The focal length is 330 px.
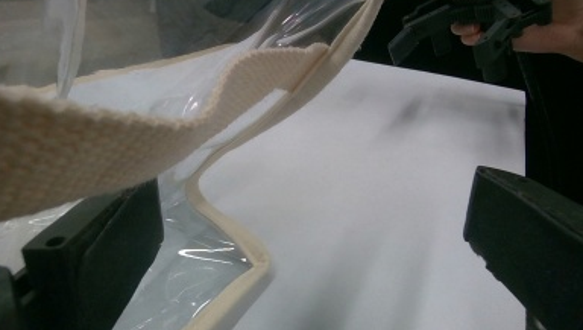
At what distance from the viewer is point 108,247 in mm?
66

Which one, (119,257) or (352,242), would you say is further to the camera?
(352,242)

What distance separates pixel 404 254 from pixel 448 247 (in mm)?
34

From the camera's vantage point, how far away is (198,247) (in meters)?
0.194

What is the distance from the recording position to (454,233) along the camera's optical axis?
23.6 centimetres

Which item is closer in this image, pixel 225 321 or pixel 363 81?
pixel 225 321

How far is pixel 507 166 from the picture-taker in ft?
1.087

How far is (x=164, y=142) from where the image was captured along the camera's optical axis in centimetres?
4.8

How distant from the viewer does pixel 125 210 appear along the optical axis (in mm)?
72

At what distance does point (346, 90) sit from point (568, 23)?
0.817 feet

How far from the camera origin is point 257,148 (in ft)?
1.008

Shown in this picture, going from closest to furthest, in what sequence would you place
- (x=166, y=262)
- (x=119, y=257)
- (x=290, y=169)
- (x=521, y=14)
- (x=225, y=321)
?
(x=119, y=257) < (x=225, y=321) < (x=166, y=262) < (x=290, y=169) < (x=521, y=14)

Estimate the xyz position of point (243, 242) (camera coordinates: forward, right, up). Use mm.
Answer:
(204, -30, -48)

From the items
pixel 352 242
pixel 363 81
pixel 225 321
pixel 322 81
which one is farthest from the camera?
pixel 363 81

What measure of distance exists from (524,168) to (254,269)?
0.299m

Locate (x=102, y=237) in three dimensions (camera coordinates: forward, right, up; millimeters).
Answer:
(64, -37, -14)

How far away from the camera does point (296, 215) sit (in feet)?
0.765

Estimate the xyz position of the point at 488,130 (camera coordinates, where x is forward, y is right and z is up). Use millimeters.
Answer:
(407, 239, 43)

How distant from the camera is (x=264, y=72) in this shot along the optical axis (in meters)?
0.095

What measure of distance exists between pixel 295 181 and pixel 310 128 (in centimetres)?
10.4

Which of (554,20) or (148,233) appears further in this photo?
(554,20)

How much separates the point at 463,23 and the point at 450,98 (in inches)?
6.13

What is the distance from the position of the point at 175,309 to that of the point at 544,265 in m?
0.146
